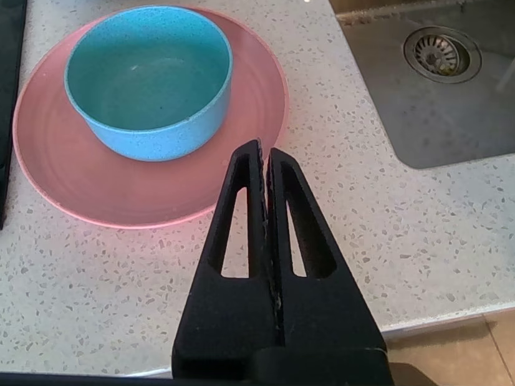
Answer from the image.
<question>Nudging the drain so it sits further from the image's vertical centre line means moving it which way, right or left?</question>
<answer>right</answer>
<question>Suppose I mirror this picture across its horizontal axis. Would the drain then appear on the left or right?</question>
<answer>right</answer>
